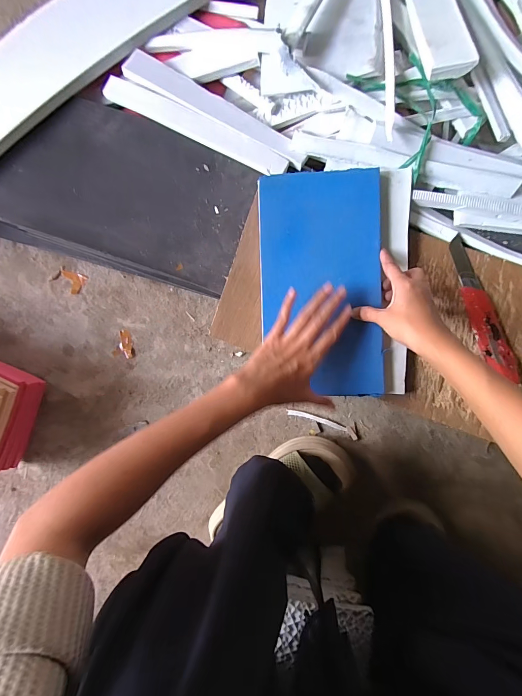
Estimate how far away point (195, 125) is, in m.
0.452
